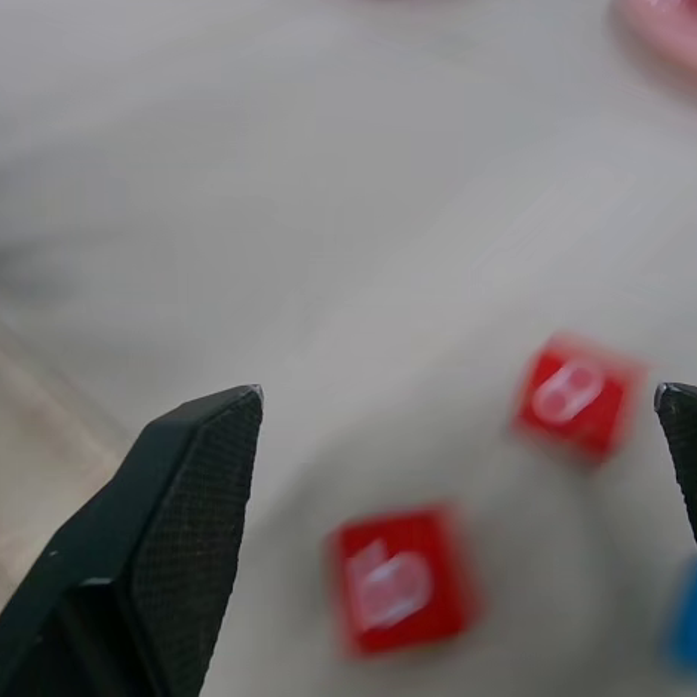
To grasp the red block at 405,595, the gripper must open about 0.03 meters.
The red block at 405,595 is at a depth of 0.14 meters.
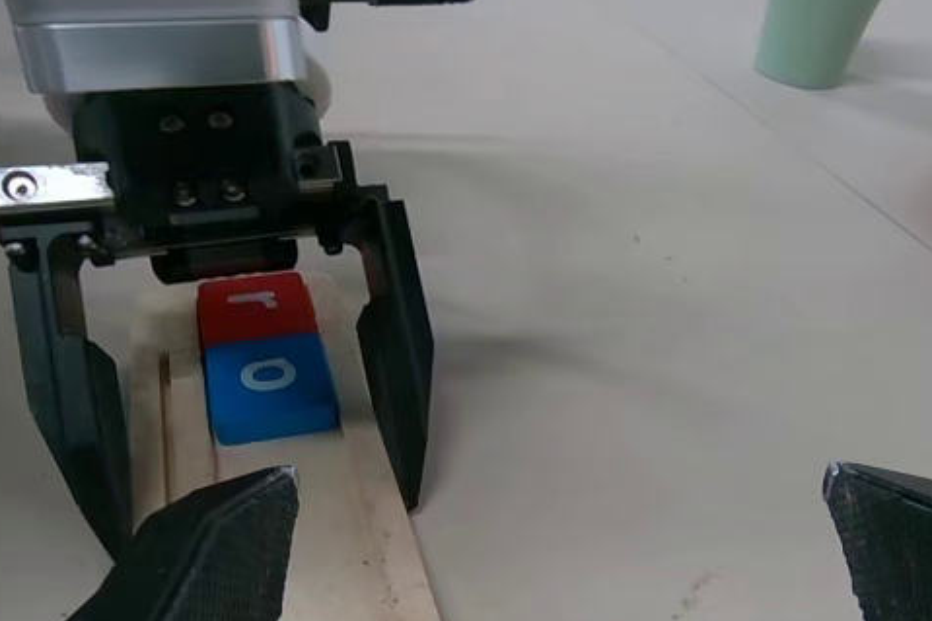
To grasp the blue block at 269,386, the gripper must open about 0.03 meters.
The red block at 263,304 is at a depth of 0.22 meters.
